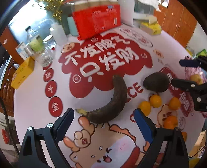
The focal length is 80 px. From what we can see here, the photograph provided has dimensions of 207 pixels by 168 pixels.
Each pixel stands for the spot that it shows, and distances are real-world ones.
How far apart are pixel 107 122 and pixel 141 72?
172 millimetres

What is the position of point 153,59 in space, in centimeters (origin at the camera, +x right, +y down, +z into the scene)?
(19.2, -10.8, 24.7)

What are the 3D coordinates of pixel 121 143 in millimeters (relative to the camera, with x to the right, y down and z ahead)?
(43, 131, 148)

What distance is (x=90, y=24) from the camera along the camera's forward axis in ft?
0.839

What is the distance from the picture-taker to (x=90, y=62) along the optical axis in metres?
0.252

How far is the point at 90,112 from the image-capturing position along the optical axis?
0.167 m

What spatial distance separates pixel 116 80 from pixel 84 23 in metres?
0.273

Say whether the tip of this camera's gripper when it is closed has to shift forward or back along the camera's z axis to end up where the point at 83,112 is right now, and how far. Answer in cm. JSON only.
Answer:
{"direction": "forward", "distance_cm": 4.3}

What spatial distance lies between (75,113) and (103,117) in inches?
3.00

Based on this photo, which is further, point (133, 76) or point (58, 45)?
point (58, 45)

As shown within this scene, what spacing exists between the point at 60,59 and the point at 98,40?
0.183 meters

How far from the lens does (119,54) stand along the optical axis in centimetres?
26.1

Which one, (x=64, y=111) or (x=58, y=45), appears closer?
(x=64, y=111)

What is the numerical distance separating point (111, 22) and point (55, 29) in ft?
0.937

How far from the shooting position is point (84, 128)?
0.555 feet

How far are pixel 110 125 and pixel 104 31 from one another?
0.414 metres

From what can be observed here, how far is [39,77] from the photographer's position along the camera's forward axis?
248mm

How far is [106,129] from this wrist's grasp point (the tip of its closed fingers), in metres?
0.072

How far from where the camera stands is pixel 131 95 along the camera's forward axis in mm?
196

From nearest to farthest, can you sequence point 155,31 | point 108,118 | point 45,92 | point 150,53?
1. point 108,118
2. point 45,92
3. point 150,53
4. point 155,31

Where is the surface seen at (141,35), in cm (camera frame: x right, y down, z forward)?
(20.9, -28.4, 32.5)

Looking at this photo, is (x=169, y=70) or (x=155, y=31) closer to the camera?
(x=169, y=70)

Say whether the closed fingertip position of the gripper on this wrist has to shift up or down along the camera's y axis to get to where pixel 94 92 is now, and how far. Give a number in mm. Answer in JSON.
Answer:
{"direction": "up", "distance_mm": 22}

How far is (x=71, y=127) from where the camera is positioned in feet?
0.559

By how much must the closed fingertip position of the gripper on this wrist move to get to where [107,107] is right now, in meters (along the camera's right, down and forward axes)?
(0.009, 0.007, 0.031)

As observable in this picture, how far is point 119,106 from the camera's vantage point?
0.162 metres

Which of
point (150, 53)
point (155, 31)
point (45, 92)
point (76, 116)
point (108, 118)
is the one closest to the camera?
point (108, 118)
